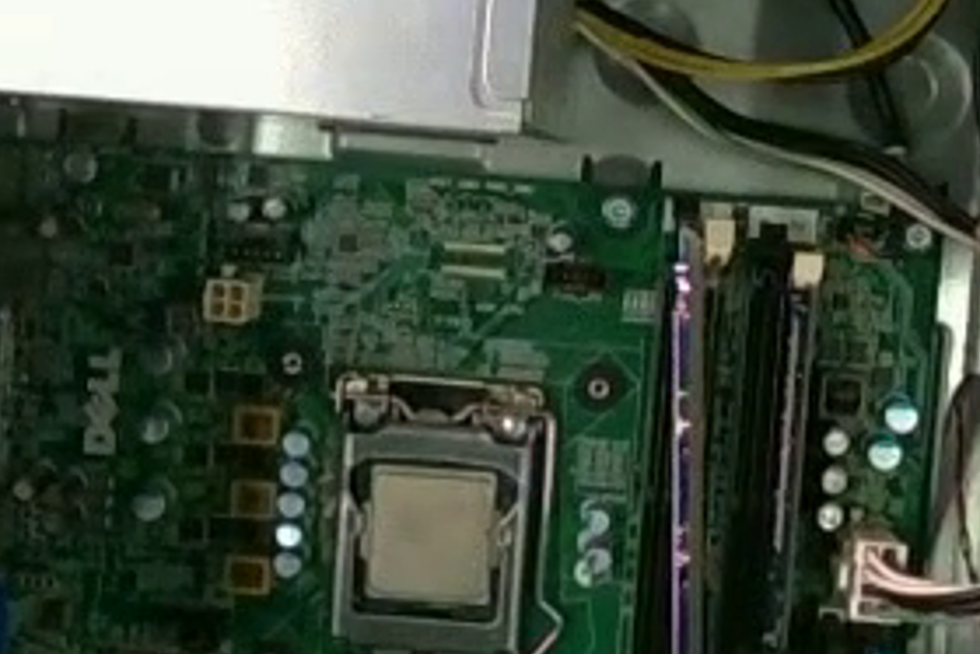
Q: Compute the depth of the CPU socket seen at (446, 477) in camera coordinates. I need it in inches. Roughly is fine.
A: 13 inches from the camera.
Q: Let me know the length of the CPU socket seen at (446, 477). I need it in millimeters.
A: That's around 65 millimeters.
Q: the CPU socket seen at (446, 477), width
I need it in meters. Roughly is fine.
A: About 0.05 meters.
